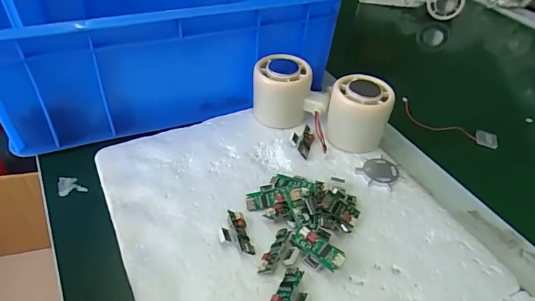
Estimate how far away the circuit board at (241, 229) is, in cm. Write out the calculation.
Edge pixels: (234, 211), (248, 254)
Actual span ~ 3.4 cm
Span in the image = sqrt((248 - 234)**2 + (254 - 211)**2) = 45 px
Focal length ~ 410 px
Distance from the camera = focal length * actual span / span in the image = 410 * 3.4 / 45 = 31.0 cm
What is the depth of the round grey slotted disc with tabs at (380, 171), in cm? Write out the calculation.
Edge pixels: (355, 171), (399, 171)
Actual span ~ 3.9 cm
Span in the image = 399 - 355 = 44 px
Distance from the camera = focal length * actual span / span in the image = 410 * 3.9 / 44 = 36.3 cm
